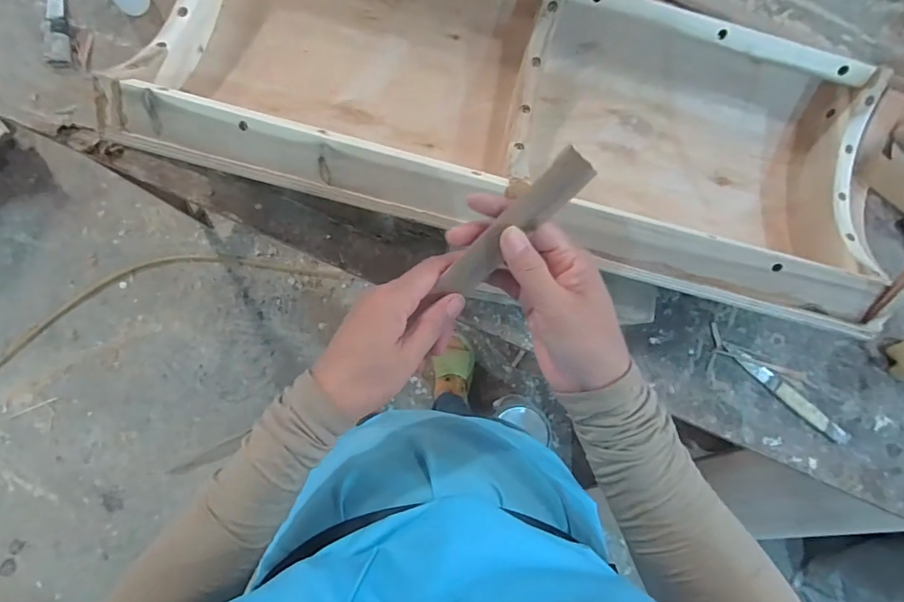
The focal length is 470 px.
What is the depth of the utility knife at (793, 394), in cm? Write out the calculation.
Edge pixels: (726, 343), (846, 444)
Physical size across the line of sight ≈ 17.5 cm
Size in pixels = √((846 - 726)² + (444 - 343)²) = 157 px
Depth = focal length × physical size / size in pixels = 470 × 17.5 / 157 = 52.4 cm
